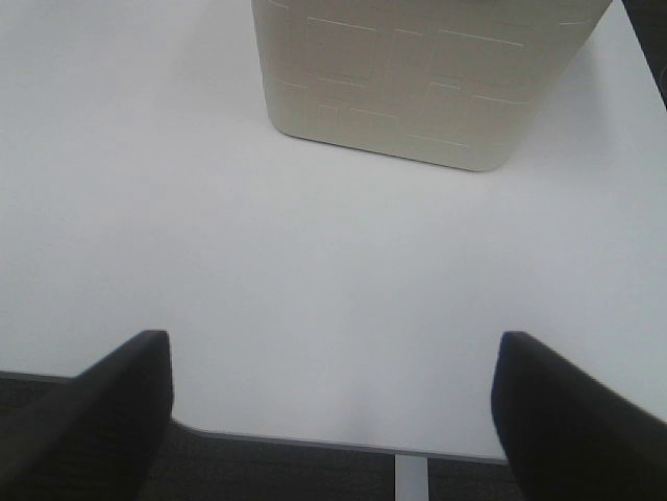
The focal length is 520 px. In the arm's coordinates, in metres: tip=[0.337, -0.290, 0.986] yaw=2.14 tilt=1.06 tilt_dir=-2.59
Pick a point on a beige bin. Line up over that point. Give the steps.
Beige bin: pixel (426, 73)
Going straight down, the gripper lands: below the image
Offset right in the image ≈ 0.059 m
Offset up in the image ≈ 0.215 m
Image right, in the arm's axes = (cos(yaw), sin(yaw)) = (cos(2.14), sin(2.14)) = (-0.539, 0.842)
Image up, in the arm's axes = (-sin(yaw), cos(yaw)) = (-0.842, -0.539)
Move = offset right × image right + offset up × image up = 0.059 × (-0.539, 0.842) + 0.215 × (-0.842, -0.539) = (-0.213, -0.066) m
New position = tip + move = (0.337, -0.290) + (-0.213, -0.066) = (0.124, -0.356) m
Distance to move = √((-0.213)² + (-0.066)²) = 0.223 m
Lined up already (within 0.02 m)? 0.223 ≥ 0.02, so no
